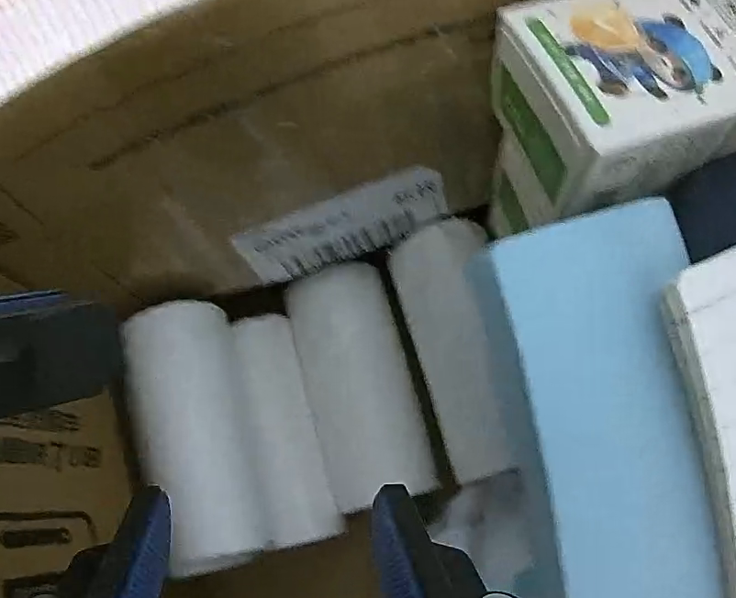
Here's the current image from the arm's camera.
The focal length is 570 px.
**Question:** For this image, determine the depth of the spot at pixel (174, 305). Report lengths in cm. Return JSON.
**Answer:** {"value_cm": 24.1}

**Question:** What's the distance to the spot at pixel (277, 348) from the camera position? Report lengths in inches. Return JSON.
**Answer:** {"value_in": 10.1}

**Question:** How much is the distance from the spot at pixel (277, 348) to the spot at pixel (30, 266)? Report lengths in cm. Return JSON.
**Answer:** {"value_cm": 11.7}

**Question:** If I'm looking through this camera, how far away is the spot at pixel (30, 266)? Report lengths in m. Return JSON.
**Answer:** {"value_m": 0.198}

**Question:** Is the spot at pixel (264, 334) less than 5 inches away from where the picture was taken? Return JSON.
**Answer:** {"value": false}

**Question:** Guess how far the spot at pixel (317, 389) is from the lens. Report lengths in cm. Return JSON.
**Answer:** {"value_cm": 25.3}

